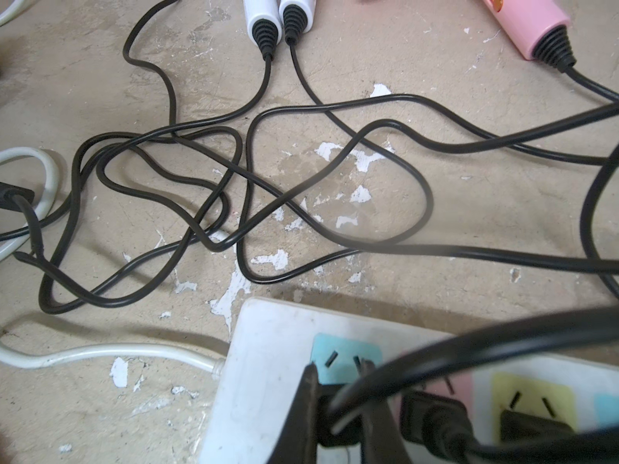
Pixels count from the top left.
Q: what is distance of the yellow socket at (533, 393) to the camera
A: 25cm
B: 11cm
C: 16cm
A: B
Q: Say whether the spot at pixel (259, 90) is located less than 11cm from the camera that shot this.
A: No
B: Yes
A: A
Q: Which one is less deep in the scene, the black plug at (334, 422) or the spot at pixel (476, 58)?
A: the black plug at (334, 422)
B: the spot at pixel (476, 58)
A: A
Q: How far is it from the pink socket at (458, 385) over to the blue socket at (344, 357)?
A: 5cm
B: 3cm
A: A
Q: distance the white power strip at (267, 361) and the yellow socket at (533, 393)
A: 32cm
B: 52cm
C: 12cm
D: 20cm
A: C
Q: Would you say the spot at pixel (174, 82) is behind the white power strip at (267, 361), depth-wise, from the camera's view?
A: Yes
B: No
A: A
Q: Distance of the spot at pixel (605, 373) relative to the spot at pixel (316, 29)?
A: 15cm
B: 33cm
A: B
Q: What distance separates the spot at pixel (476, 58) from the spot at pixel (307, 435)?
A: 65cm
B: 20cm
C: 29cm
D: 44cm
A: C
